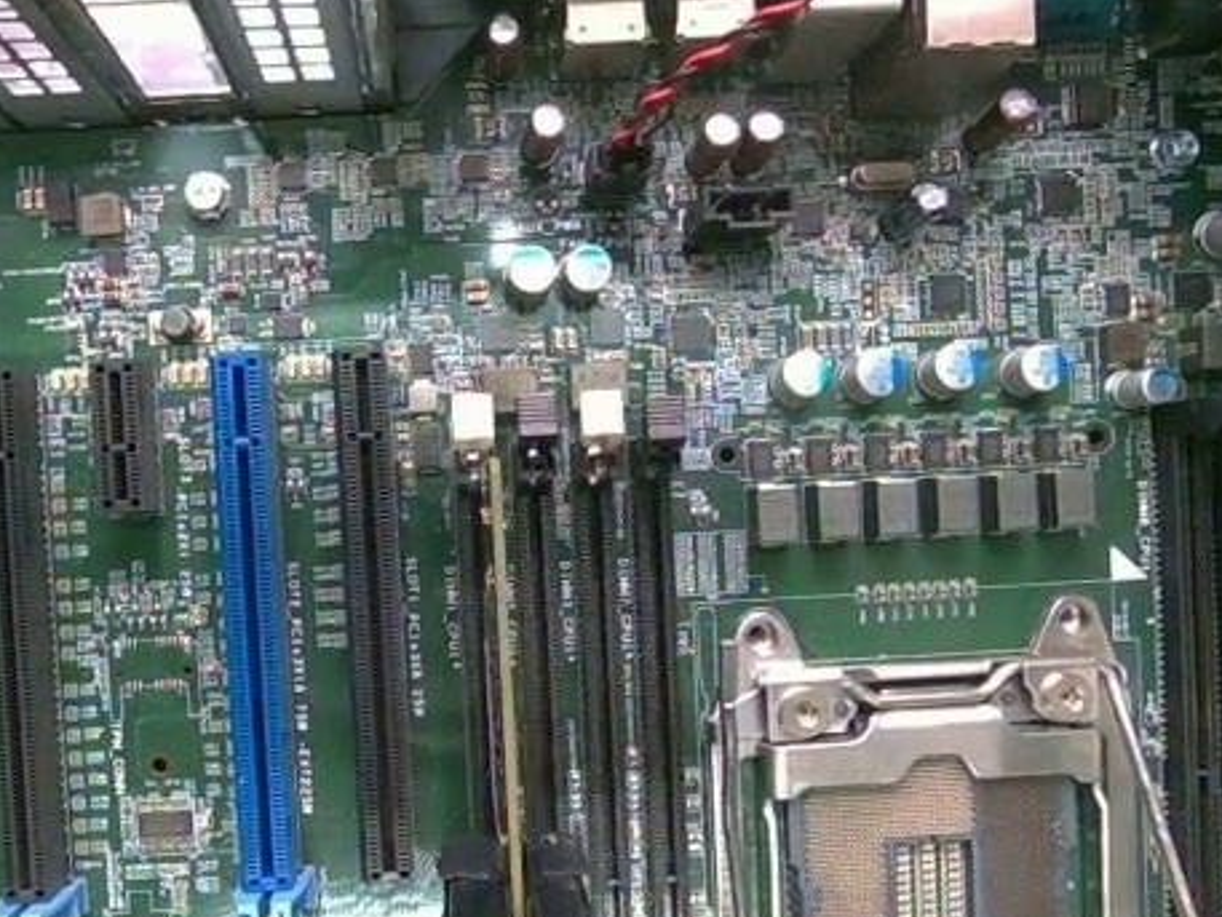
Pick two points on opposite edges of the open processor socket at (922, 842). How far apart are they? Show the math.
Real span ≈ 6.9 cm
Edge pixels: (755, 853), (1136, 828)
Apparent span = √((1136 − 755)² + (853 − 828)²) = 382 px
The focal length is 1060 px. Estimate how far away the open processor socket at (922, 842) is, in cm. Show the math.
Depth = focal length × real span ÷ apparent span = 1060 × 6.9 ÷ 382 = 19.1 cm
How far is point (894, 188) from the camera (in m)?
0.185
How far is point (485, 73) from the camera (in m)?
0.184
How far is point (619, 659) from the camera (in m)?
0.185
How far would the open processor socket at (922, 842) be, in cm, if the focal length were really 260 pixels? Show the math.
Depth = focal length × real span ÷ apparent span = 260 × 6.9 ÷ 382 = 4.7 cm
